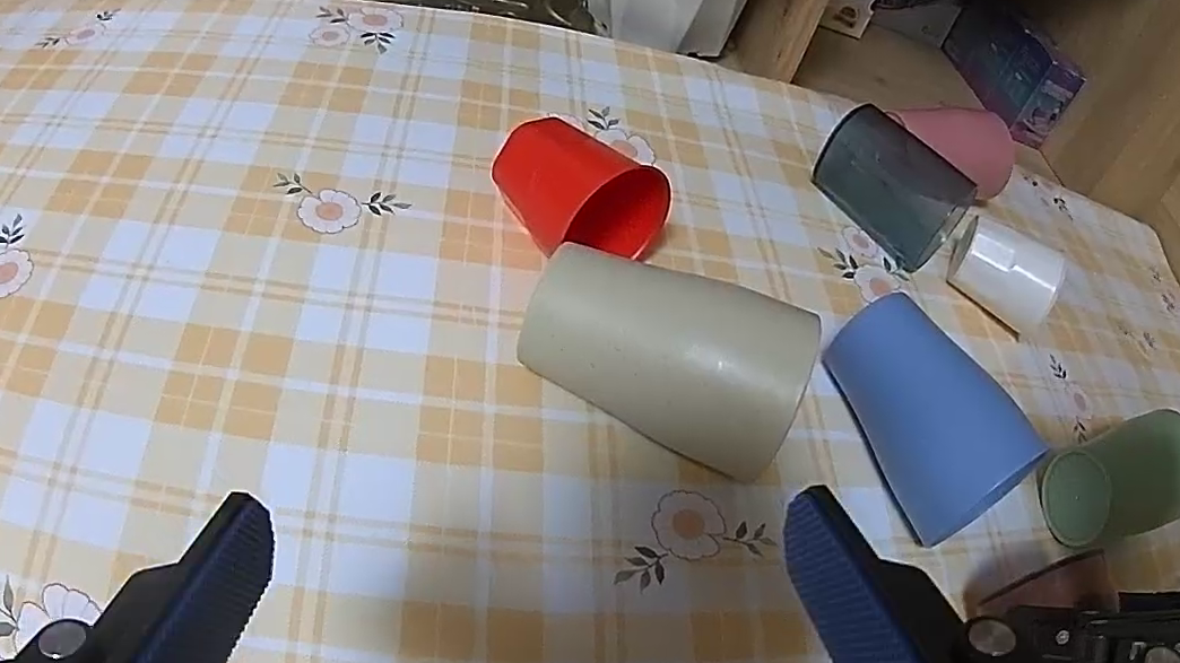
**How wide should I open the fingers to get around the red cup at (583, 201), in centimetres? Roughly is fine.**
6 cm

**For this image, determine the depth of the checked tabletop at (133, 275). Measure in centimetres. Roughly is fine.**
28 cm

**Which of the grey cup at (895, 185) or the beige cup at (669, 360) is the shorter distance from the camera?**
The beige cup

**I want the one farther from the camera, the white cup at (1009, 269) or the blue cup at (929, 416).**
The white cup

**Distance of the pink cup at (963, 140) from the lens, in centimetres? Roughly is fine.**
42 cm

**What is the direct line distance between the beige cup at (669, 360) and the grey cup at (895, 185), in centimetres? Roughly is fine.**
24 cm

